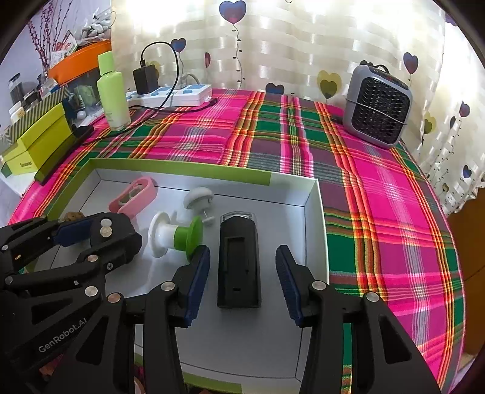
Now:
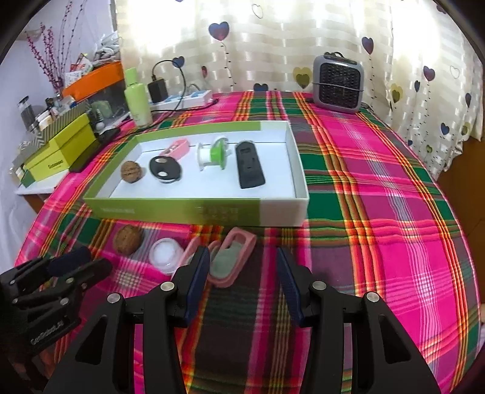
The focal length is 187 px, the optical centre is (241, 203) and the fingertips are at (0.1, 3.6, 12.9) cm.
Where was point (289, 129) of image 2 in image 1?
[316, 188]
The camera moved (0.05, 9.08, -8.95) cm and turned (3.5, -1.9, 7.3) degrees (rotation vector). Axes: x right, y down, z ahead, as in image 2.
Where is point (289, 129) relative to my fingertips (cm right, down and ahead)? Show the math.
In image 1: (316, 188)
Lens distortion: too large to triangulate
Depth by eye ≈ 21.3 cm
Right of the camera ≈ 6.0 cm
Down from the camera ≈ -9.2 cm
From the fingertips = (right, down, depth) - fingertips = (6.0, -9.2, 21.3) - (0.1, 3.6, 12.9) = (5.9, -12.8, 8.4) cm
Would the fingertips close on that exact spot? no
